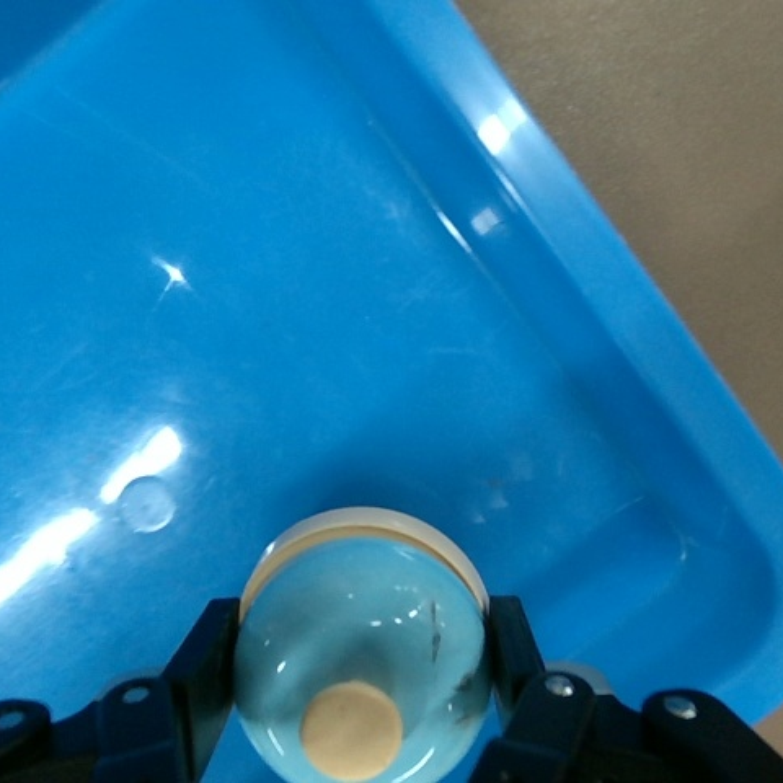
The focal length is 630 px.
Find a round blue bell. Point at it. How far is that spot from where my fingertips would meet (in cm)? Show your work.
Where the fingertips would meet: at (363, 623), depth ≈ 16.4 cm
Round blue bell: at (364, 656), depth ≈ 12.8 cm
Ahead = object depth - fingertip depth = 12.8 - 16.4 = -3.6 cm
Right of the fingertips ≈ 0.3 cm
Down from the fingertips ≈ -0.7 cm
Straight-line distance = √(ahead² + right² + down²) = √((-3.6)² + 0.3² + (-0.7)²) = 3.7 cm
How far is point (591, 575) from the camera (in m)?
0.181
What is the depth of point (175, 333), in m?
0.173
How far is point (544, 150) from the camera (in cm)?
13.9
